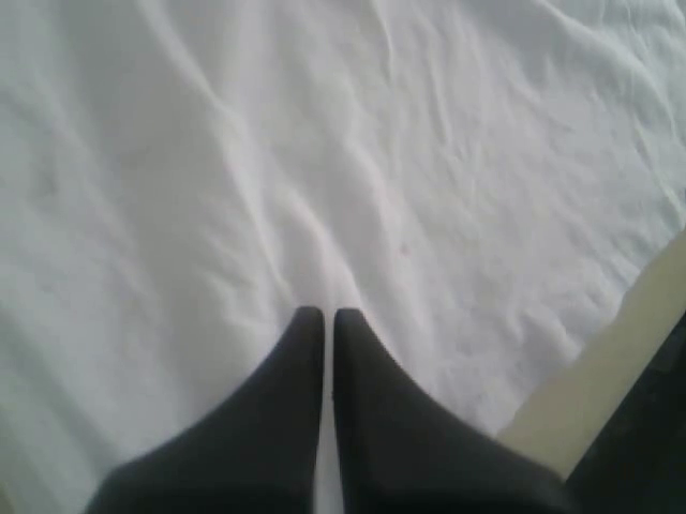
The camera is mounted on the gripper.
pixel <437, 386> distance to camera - 20.4 cm
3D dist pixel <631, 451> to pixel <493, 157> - 18.8 cm
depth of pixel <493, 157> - 23.4 cm
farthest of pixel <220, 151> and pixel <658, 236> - Pixel <658, 236>
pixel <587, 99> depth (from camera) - 27.0 cm
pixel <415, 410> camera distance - 7.4 cm
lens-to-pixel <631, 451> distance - 29.2 cm
